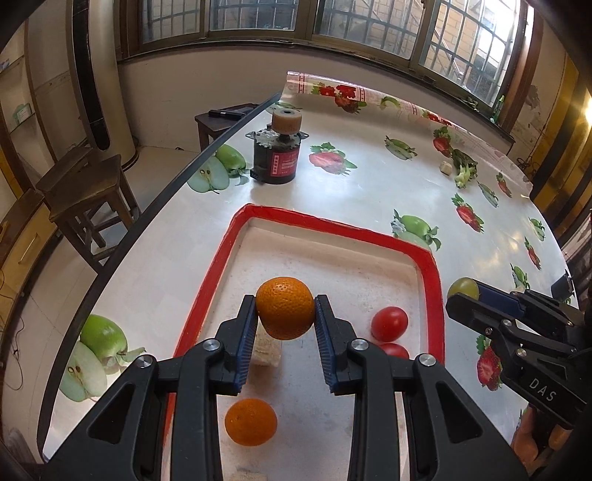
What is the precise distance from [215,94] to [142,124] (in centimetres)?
78.2

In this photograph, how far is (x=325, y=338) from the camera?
0.088m

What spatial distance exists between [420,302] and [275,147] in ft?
0.755

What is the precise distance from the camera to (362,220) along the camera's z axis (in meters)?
0.261

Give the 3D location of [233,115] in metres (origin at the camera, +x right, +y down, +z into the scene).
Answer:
(-0.247, -0.620, 0.970)

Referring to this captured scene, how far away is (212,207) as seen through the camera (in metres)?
0.242

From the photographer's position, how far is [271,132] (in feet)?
0.848

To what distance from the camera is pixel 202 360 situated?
0.071 m

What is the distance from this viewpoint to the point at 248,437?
0.336 ft

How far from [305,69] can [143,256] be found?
124.2 cm

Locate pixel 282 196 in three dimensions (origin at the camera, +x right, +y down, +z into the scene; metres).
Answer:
(-0.002, -0.056, 0.273)

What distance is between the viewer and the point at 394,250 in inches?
8.52

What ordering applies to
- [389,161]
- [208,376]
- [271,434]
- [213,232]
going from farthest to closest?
[389,161] > [213,232] > [271,434] > [208,376]

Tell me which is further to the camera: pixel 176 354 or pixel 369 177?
pixel 369 177

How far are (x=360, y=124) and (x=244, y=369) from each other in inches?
20.19

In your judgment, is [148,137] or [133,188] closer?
[133,188]

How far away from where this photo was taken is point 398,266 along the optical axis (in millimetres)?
223
